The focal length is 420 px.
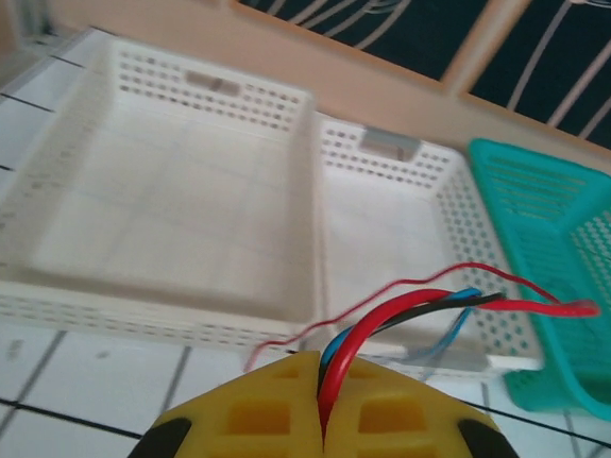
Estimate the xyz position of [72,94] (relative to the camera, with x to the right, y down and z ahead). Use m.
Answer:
(-0.227, -0.132, 0.409)

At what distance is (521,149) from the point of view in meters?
0.555

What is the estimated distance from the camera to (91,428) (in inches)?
12.25

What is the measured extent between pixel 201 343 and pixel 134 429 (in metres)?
0.079

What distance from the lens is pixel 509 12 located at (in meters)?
0.519

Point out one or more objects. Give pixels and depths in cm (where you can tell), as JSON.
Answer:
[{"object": "cables", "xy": [422, 306]}, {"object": "teal basket", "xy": [571, 187], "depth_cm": 59.7}]

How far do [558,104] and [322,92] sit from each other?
34.6 centimetres

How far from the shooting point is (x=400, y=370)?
0.389 meters

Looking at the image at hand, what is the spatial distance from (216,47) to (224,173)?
9.02 inches

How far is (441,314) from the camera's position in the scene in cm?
47.4

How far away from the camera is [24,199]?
1.161 feet

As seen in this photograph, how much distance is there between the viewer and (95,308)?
0.293 meters

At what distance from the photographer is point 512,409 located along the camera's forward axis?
0.427 metres

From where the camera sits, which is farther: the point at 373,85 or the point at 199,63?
the point at 373,85

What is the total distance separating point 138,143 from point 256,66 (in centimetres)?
22.8

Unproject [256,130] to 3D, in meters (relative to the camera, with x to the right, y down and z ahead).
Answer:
(-0.065, -0.132, 0.562)

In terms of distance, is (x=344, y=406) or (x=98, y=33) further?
(x=98, y=33)

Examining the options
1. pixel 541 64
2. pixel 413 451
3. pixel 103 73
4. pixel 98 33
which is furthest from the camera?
pixel 98 33
